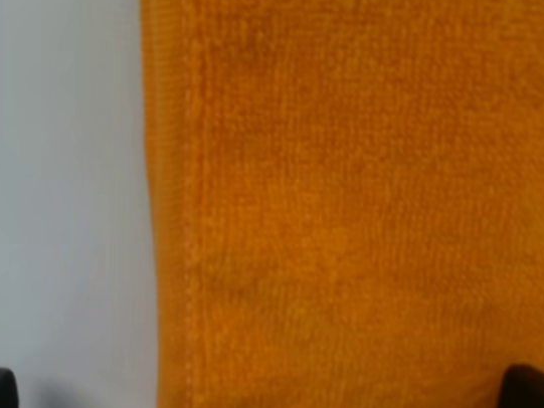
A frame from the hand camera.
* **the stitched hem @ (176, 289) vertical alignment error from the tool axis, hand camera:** 2.1 centimeters up.
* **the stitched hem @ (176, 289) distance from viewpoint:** 11.3 centimeters.
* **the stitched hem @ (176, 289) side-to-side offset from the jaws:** 1.5 centimeters to the left.
